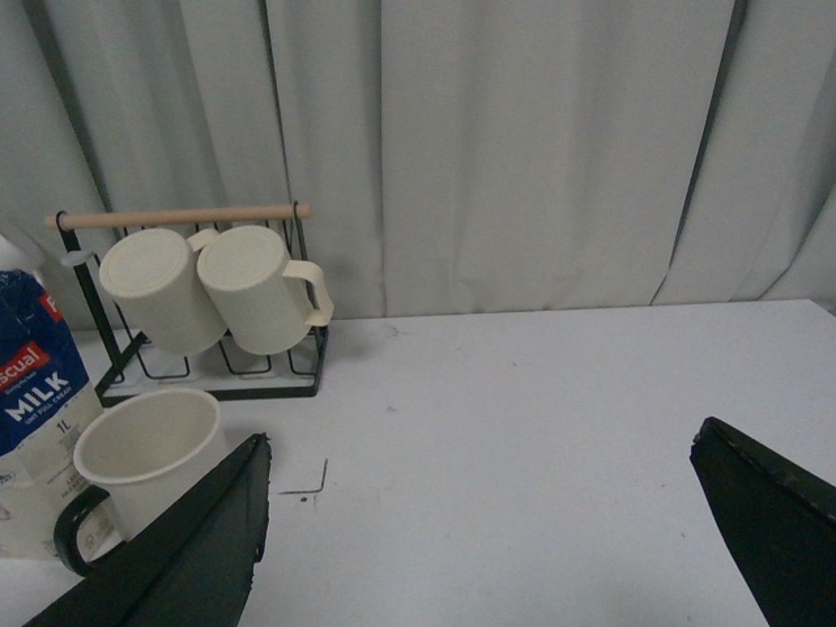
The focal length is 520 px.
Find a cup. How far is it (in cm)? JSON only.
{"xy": [248, 273], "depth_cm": 42.5}
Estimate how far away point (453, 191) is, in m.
0.543
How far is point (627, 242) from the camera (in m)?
0.598
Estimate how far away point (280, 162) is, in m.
0.513
